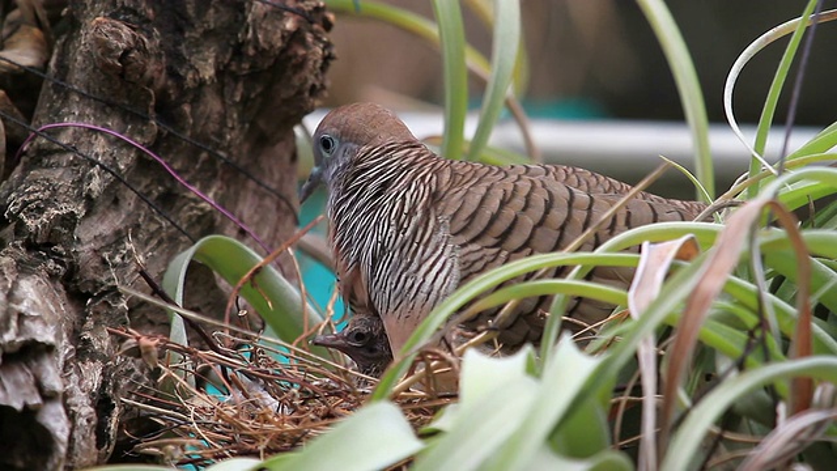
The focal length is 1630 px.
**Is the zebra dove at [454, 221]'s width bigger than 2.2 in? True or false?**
true

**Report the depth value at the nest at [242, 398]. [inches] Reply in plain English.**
Relative to the camera, the nest at [242, 398] sits at a depth of 22.6 in.

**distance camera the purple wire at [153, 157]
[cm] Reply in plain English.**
In this image, the depth of the purple wire at [153, 157] is roughly 61.0 cm.

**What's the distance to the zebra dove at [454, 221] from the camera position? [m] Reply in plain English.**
The depth of the zebra dove at [454, 221] is 0.582 m.

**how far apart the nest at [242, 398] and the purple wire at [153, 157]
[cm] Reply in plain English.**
The real-world distance between the nest at [242, 398] and the purple wire at [153, 157] is approximately 10.0 cm.

